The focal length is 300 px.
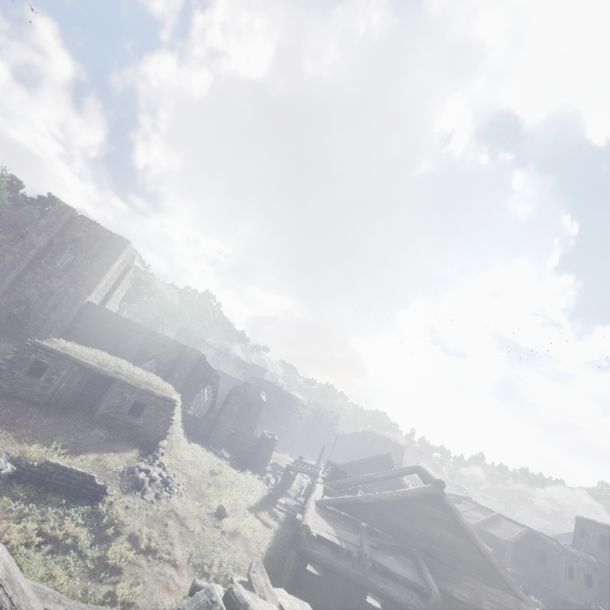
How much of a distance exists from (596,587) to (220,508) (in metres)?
30.2

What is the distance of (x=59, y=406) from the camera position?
16.7 metres

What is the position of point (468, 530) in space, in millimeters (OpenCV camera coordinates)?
(6410, 8840, 11961)

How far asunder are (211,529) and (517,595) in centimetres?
1235

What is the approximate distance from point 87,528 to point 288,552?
7244mm

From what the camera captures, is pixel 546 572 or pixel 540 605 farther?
pixel 546 572

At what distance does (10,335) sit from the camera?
23.1 meters

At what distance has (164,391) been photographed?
1909 centimetres

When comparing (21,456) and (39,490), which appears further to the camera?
(21,456)

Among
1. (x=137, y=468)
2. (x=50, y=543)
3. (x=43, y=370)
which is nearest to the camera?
(x=50, y=543)

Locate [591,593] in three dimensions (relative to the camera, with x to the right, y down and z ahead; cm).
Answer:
(2164, 2179, 2305)

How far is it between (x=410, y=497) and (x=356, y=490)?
7.48 metres

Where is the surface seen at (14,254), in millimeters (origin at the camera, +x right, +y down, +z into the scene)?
(-22005, -3866, 23125)

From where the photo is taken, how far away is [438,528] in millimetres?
12195

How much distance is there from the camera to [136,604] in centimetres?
903

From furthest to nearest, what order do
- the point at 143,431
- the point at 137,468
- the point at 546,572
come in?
1. the point at 546,572
2. the point at 143,431
3. the point at 137,468

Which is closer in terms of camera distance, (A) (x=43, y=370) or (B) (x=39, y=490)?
(B) (x=39, y=490)

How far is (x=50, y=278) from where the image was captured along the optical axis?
24.0 metres

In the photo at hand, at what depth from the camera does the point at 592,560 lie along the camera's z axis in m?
23.9

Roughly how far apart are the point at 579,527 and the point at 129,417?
141 feet

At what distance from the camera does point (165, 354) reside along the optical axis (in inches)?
1040

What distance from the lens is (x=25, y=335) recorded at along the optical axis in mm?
22828

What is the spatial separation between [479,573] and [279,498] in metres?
14.9
